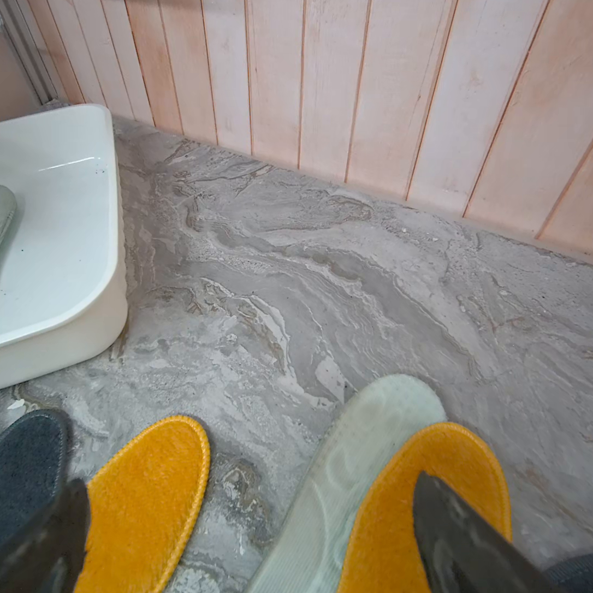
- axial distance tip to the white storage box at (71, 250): 32.1 cm
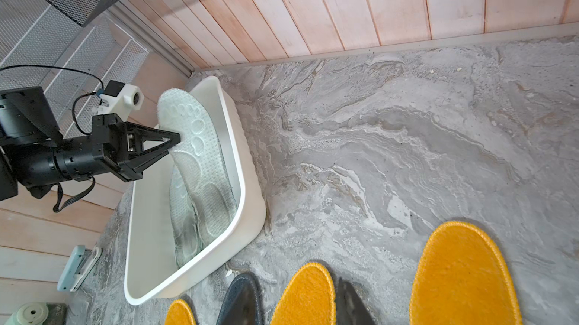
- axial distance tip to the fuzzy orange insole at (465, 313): 7.2 cm
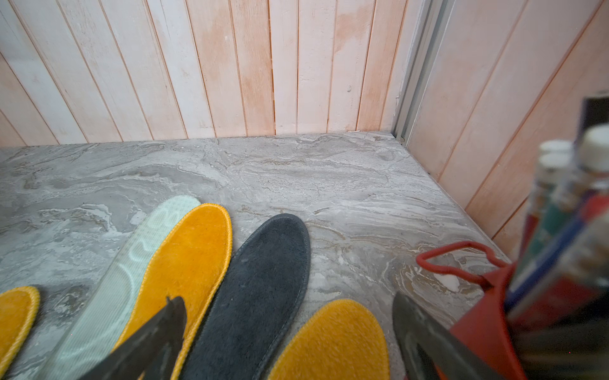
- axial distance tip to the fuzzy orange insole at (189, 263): 10.3 cm
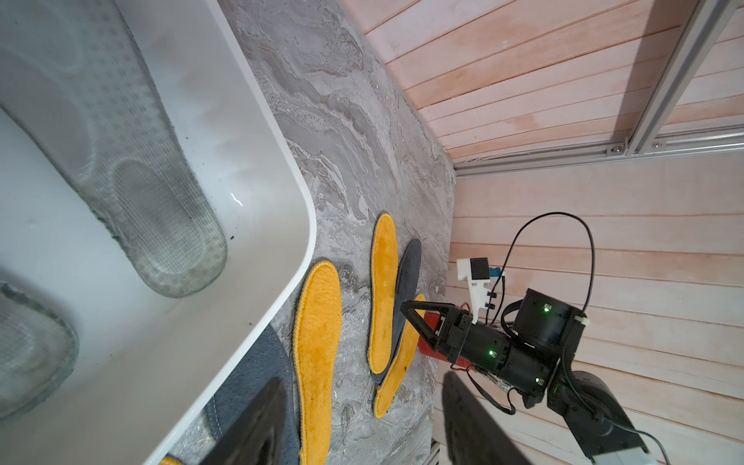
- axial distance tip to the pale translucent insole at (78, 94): 10.6 cm
